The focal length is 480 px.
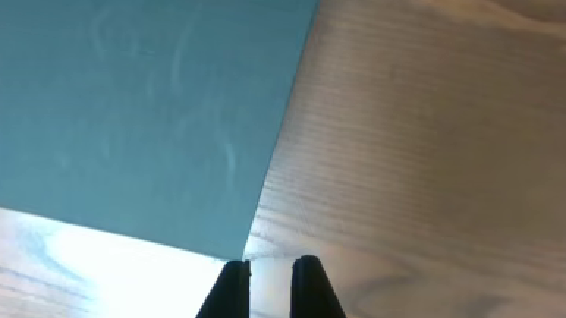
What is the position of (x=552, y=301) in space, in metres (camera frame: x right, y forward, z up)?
(0.200, 0.379, -0.105)

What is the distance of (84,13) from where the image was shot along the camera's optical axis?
20.1 centimetres

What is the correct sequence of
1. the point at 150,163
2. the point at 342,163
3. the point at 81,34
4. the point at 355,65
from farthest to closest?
the point at 342,163
the point at 355,65
the point at 150,163
the point at 81,34

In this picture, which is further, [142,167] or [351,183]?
[351,183]

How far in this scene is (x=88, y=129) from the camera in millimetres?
221

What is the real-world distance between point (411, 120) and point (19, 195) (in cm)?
23.7

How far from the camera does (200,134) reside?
22.5 cm

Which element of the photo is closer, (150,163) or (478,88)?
(150,163)

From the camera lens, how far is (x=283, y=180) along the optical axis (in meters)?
0.330

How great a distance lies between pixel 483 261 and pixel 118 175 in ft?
0.884

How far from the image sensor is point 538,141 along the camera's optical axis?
0.327 meters

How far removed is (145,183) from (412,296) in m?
0.233

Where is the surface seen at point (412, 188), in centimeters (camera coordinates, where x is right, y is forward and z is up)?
(8.8, 33.7, -1.9)

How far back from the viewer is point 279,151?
0.321 m

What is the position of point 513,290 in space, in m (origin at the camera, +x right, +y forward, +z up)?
(0.170, 0.374, -0.097)

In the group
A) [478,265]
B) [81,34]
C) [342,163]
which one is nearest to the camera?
[81,34]

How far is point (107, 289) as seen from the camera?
0.358 m

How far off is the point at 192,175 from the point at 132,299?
0.178 meters

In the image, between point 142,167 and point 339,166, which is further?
point 339,166

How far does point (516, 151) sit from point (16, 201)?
30.7cm

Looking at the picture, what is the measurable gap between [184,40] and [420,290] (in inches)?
10.44

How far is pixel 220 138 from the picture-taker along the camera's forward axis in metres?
0.227

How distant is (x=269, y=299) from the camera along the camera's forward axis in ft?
1.208
